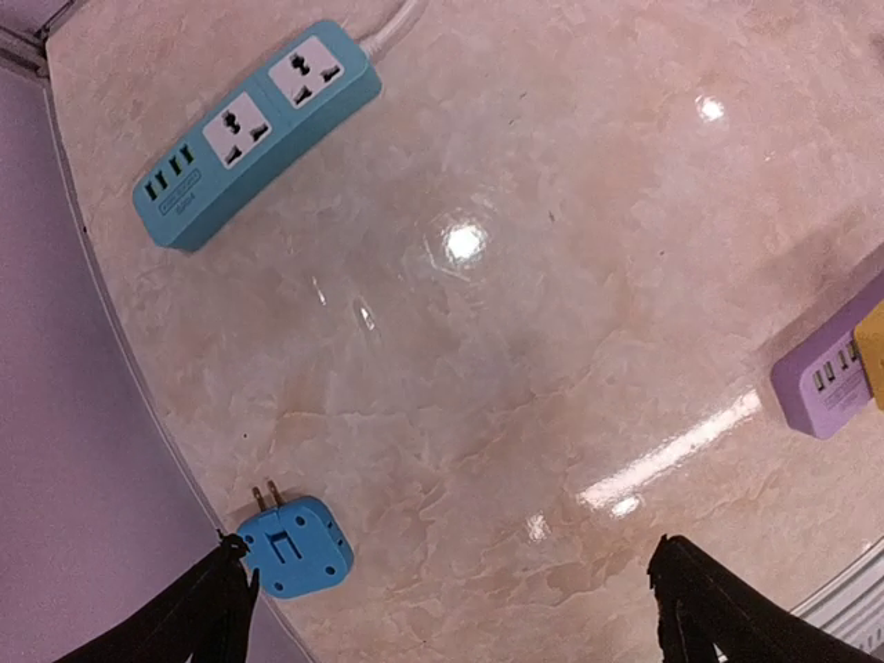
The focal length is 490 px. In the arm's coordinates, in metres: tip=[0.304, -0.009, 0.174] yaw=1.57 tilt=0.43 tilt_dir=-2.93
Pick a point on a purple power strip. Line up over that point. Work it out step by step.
Purple power strip: at (815, 410)
Where the gripper would land: (475, 412)
Offset right in the image: about 0.196 m
Offset up in the image: about -0.003 m
Image right, in the arm's axes = (cos(yaw), sin(yaw)) = (cos(1.57), sin(1.57)) = (0.001, 1.000)
Image up, in the arm's axes = (-sin(yaw), cos(yaw)) = (-1.000, 0.001)
Move = offset right * image right + offset up * image up = 0.196 * (0.001, 1.000) + (-0.003) * (-1.000, 0.001) = (0.003, 0.196) m
New position = tip + move = (0.304, -0.009) + (0.003, 0.196) = (0.307, 0.187) m
Distance to move = sqrt(0.003^2 + 0.196^2) = 0.196 m
Lined up to begin with (within 0.02 m)? 0.196 >= 0.02, so no
